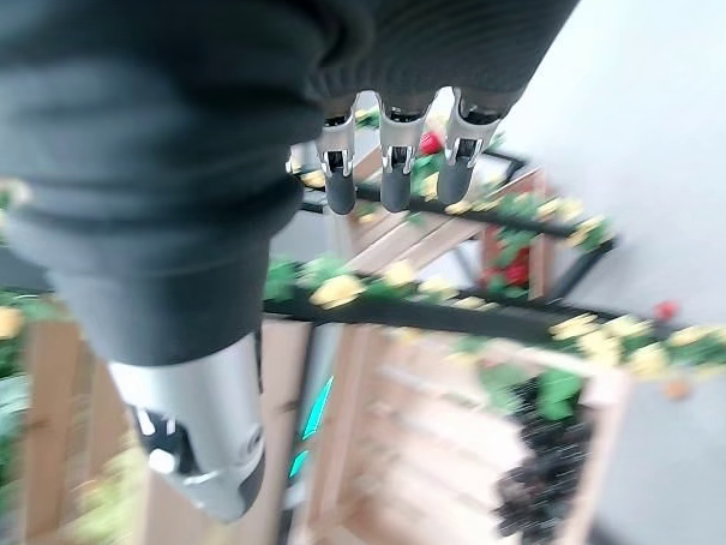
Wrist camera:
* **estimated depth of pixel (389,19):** 7 centimeters
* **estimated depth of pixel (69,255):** 5 centimeters
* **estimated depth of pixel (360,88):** 9 centimeters
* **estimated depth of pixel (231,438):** 8 centimeters
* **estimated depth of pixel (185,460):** 8 centimeters
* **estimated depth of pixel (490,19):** 7 centimeters
